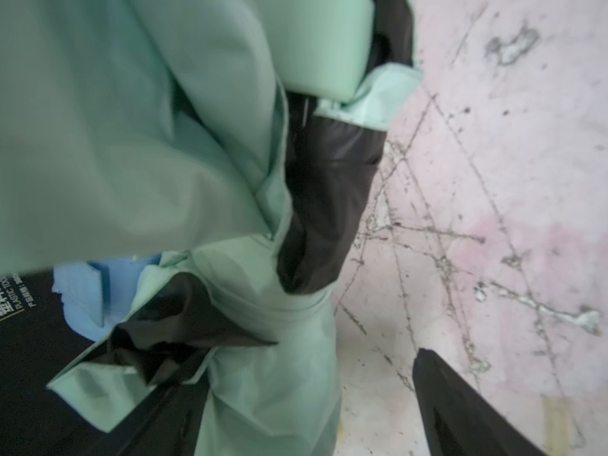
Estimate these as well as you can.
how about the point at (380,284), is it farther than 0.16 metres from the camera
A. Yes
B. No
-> B
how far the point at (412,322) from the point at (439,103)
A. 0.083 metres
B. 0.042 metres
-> A
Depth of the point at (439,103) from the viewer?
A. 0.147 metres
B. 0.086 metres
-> B
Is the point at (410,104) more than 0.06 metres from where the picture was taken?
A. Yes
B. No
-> A
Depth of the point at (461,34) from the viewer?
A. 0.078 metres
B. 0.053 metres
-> A
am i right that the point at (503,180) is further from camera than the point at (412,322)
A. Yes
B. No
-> B
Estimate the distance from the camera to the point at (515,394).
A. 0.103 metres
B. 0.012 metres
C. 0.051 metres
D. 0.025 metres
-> A
